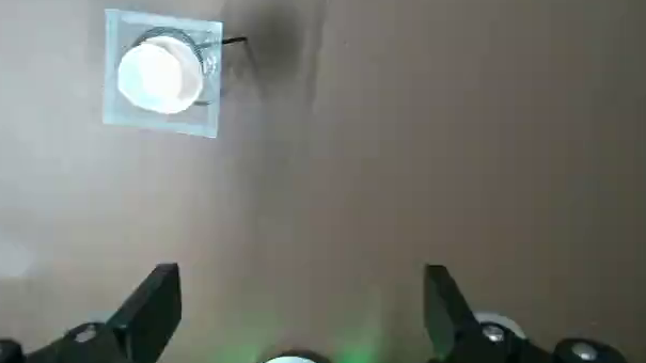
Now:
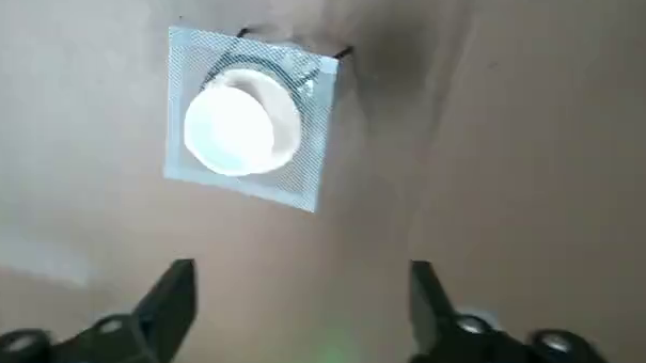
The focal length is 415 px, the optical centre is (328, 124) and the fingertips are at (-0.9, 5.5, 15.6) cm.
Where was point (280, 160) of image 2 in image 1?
[189, 102]
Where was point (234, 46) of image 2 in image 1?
[154, 21]
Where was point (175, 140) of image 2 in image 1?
[111, 91]
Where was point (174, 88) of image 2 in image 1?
[110, 51]
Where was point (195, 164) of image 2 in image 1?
[127, 108]
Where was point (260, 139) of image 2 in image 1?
[174, 83]
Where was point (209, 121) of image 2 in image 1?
[137, 71]
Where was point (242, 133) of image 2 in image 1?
[161, 79]
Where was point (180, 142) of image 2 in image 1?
[115, 90]
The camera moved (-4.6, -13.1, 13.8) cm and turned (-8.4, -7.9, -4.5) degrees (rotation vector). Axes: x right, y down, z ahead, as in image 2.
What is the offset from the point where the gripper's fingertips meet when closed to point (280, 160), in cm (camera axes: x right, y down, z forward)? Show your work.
Match in image 1: (189, 102)
Lens distortion: small
Without the rotation = (189, 102) rotated by (8.4, 7.9, 4.5) degrees = (253, 33)
Shift in y = 33 − 160 = -127 px
Pixels from centre = 33 − 124 = -91 px
Depth = (focal length × move down − pixels from centre × move ahead) ÷ shift = (415 × (-13.1) − (-91) × 13.8) ÷ (-127) = (-5436.5 − (-1255.8)) ÷ (-127) = -4180.7 ÷ (-127) = 32.9 cm
Right of the camera = (x − centre x) × depth ÷ focal length = (280 − 328) × 32.9 ÷ 415 = -3.8 cm
Down from the camera = (y − centre y) × depth ÷ focal length = (160 − 124) × 32.9 ÷ 415 = 2.9 cm
From the fingertips = (right, down, depth) − fingertips = (-3.8, 2.9, 32.9) − (-0.9, 5.5, 15.6) = (-2.9, -2.6, 17.3) cm
Would closing now pinch that exact spot? no
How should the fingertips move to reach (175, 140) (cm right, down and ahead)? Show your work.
Match in image 1: (111, 91)
Lens distortion: small
Without the rotation = (111, 91) rotated by (8.4, 7.9, 4.5) degrees = (180, 18)
Shift in y = 18 − 140 = -122 px
Pixels from centre = 18 − 124 = -106 px
Depth = (focal length × move down − pixels from centre × move ahead) ÷ shift = (415 × (-13.1) − (-106) × 13.8) ÷ (-122) = (-5436.5 − (-1462.8)) ÷ (-122) = -3973.7 ÷ (-122) = 32.6 cm
Right of the camera = (x − centre x) × depth ÷ focal length = (175 − 328) × 32.6 ÷ 415 = -12.0 cm
Down from the camera = (y − centre y) × depth ÷ focal length = (140 − 124) × 32.6 ÷ 415 = 1.3 cm
From the fingertips = (right, down, depth) − fingertips = (-12.0, 1.3, 32.6) − (-0.9, 5.5, 15.6) = (-11.1, -4.2, 17.0) cm
Would closing now pinch that exact spot? no
